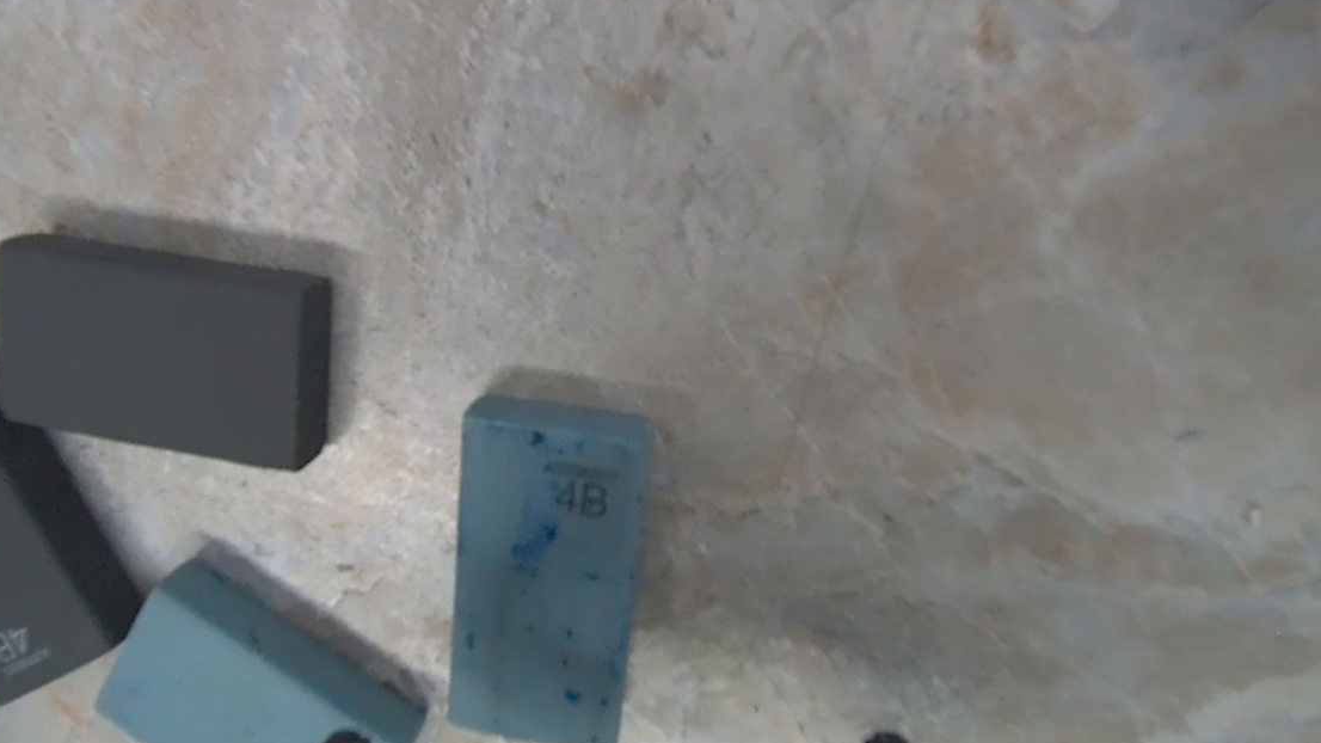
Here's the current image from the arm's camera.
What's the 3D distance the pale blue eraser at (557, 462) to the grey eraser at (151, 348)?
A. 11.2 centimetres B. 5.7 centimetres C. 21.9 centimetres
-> B.
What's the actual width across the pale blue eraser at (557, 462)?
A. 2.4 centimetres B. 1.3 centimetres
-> A.
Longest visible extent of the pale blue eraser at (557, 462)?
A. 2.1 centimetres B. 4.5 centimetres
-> B.
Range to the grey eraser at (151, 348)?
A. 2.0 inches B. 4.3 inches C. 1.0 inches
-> B.
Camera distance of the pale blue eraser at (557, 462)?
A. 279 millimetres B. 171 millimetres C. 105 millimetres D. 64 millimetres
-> C.
